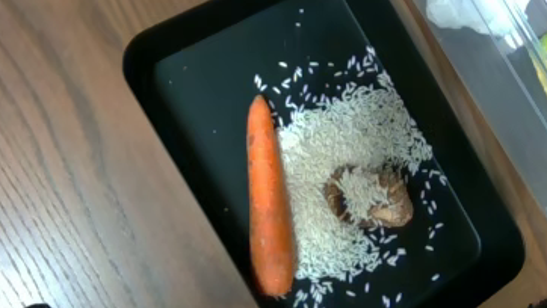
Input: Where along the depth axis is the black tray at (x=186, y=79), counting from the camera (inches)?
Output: 13.8 in
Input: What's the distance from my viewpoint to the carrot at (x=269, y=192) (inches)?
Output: 13.1 in
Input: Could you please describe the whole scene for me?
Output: A black tray sits on a brown wood-grain surface, holding an orange carrot, a spread of white rice-like grains and a brown, wrinkled item partly covered by the grains. At the upper right is part of a clear plastic container with something white and something yellow-green inside.
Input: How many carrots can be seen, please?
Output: There is one carrot.
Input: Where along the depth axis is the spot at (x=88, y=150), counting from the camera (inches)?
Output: 13.2 in
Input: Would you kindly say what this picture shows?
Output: The picture shows a black tray on a wood-grain surface, with a carrot, scattered white grains and a brown, wrinkled item in it.
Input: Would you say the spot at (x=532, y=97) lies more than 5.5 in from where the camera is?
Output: yes
